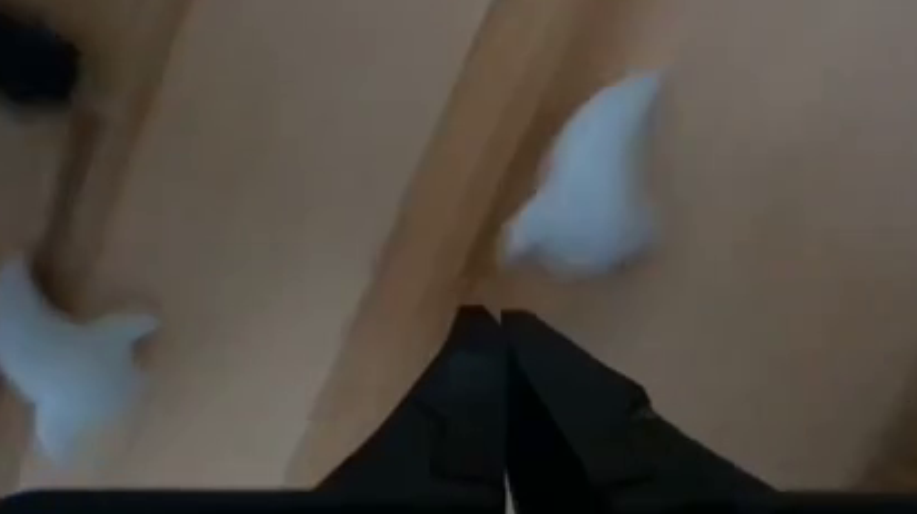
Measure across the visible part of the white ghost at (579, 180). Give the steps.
Real size: about 2.7 cm
Endpoints: (577, 277), (582, 108)
Size in pixels = sqrt((582 - 577)^2 + (277 - 108)^2) = 169 px
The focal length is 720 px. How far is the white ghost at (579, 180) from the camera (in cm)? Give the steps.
Distance = focal length * real size / size in pixels = 720 * 2.7 / 169 = 11.5 cm
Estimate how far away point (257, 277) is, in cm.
11.8
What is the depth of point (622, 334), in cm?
11.8
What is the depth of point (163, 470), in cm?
12.6
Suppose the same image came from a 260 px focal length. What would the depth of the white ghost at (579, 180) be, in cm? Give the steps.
Distance = focal length * real size / size in pixels = 260 * 2.7 / 169 = 4.2 cm
